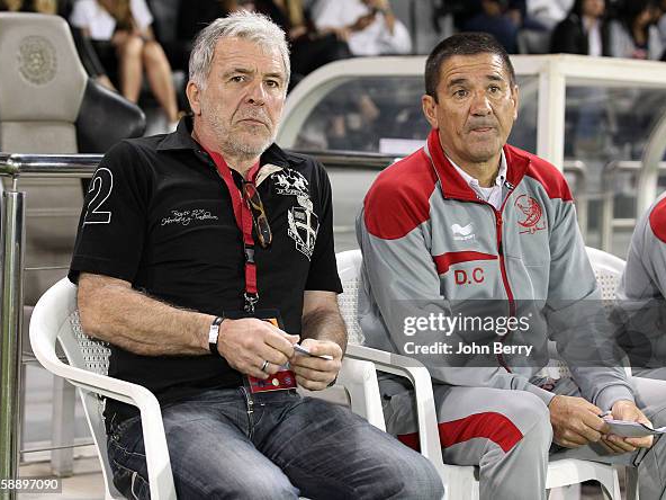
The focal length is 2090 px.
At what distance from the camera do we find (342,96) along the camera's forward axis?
830 centimetres

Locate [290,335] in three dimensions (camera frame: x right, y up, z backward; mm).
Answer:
(-83, -168, -4129)

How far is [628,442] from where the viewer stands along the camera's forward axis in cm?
439

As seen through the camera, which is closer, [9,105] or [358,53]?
[9,105]

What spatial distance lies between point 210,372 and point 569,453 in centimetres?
88

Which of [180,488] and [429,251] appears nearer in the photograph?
[180,488]

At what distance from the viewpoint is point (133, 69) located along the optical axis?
39.0 ft

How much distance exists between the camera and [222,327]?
3903 mm

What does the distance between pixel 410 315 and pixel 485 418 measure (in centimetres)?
32

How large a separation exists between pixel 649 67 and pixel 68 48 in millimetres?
2168

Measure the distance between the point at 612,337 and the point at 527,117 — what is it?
6.99 feet

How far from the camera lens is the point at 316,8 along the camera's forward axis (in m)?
13.8

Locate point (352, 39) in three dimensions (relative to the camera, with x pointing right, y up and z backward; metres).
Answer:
(0.13, 1.39, -13.83)

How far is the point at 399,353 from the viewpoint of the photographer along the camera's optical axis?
454 cm

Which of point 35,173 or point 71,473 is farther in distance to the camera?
point 71,473

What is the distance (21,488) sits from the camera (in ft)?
16.8

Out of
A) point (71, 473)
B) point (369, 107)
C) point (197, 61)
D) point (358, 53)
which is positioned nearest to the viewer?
point (197, 61)

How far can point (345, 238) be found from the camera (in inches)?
276

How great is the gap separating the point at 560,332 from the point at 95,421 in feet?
4.14

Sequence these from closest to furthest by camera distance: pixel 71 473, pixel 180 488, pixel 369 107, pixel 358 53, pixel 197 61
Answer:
pixel 180 488
pixel 197 61
pixel 71 473
pixel 369 107
pixel 358 53

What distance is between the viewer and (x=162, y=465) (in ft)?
12.1

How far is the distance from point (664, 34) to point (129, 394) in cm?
1248

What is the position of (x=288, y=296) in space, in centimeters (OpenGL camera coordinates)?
(-9, -10, -429)
